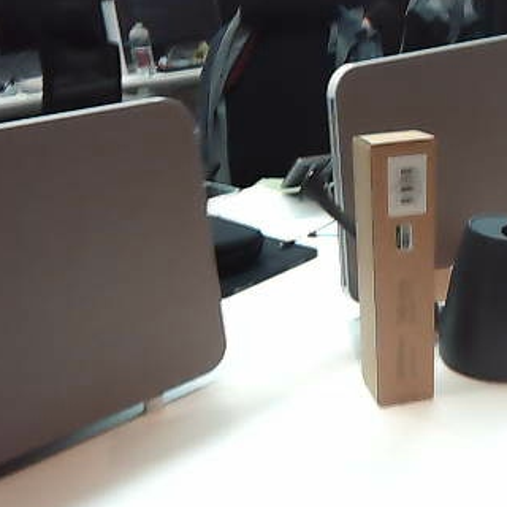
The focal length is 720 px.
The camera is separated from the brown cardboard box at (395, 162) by 68.9 cm.
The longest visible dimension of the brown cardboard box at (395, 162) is 29.4 cm.
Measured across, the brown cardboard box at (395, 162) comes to 7.7 cm.
